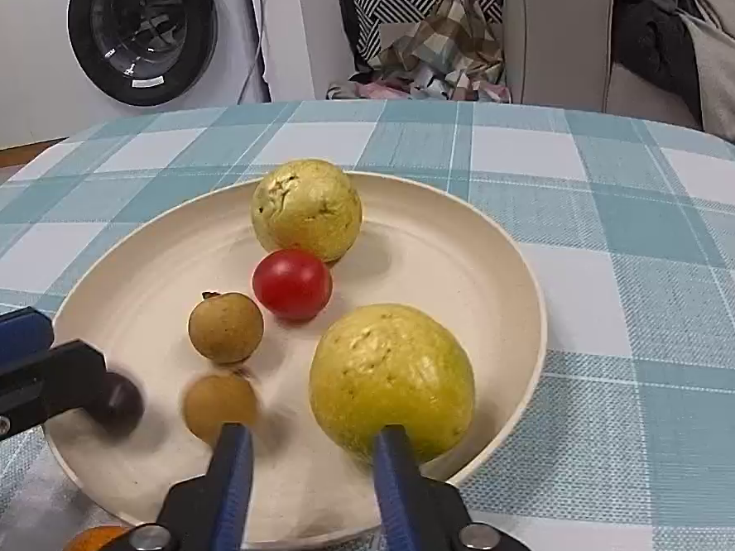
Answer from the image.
Prompt: In the photo, is the plate at pixel (525, 293) further right or further left than the tomato at pixel (293, 285)?
Response: right

Prompt: If the gripper fingers can only open to 2cm, is the tomato at pixel (293, 285) too wide to fit between them? Return a boolean.
Response: true

